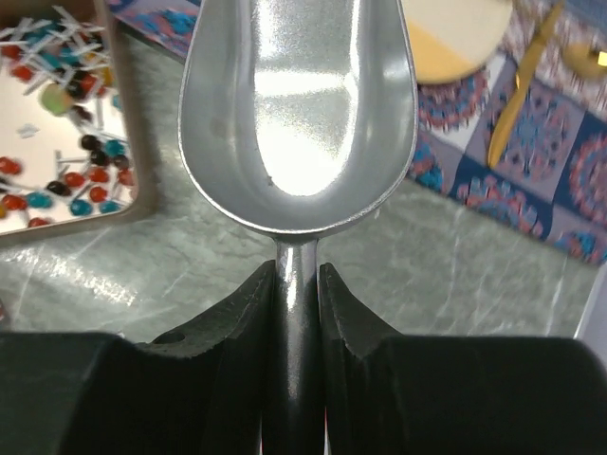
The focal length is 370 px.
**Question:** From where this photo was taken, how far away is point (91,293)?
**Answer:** ~32.5 cm

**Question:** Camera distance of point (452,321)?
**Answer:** ~38.1 cm

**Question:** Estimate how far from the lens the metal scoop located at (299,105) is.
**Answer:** ~15.4 cm

